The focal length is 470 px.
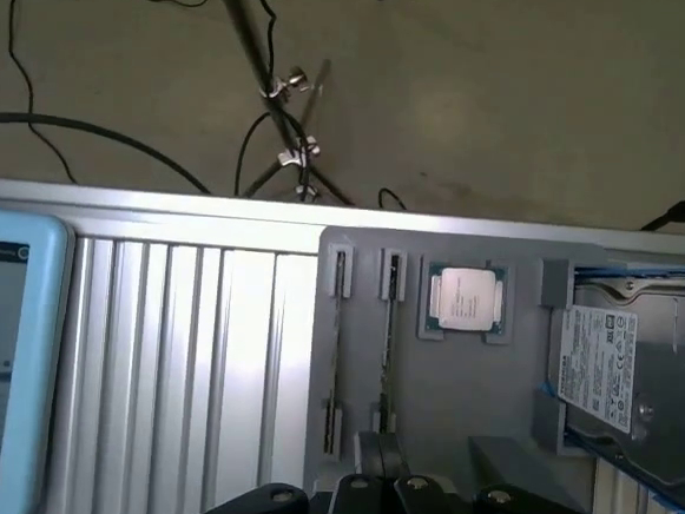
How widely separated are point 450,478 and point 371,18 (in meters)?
1.196

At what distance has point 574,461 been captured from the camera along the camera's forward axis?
1.088 feet

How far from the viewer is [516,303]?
331 millimetres

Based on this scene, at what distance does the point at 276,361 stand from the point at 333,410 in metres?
0.058

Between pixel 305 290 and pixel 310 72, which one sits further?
pixel 310 72

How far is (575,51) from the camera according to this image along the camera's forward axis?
124.5 cm

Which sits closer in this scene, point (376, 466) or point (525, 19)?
point (376, 466)

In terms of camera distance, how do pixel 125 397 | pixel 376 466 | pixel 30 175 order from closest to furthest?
1. pixel 376 466
2. pixel 125 397
3. pixel 30 175

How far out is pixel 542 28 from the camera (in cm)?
124.5

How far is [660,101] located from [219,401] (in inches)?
55.36

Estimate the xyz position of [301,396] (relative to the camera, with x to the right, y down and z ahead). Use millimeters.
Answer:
(-30, 101, 333)

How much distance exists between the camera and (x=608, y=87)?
1.242 meters

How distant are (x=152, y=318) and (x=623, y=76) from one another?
4.515 feet

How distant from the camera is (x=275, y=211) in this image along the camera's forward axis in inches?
13.35

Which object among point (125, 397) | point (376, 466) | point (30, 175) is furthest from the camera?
point (30, 175)

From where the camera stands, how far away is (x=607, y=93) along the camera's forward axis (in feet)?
4.070

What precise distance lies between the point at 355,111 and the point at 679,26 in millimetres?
904

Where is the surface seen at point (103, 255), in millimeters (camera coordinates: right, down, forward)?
(-174, -1, 334)

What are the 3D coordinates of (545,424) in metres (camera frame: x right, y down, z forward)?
(0.137, 0.114, 0.309)

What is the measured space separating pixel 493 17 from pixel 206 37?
0.756 metres

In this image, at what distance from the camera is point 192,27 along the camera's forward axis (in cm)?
121.8

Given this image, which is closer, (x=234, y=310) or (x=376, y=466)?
(x=376, y=466)

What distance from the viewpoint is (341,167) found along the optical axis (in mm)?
1203
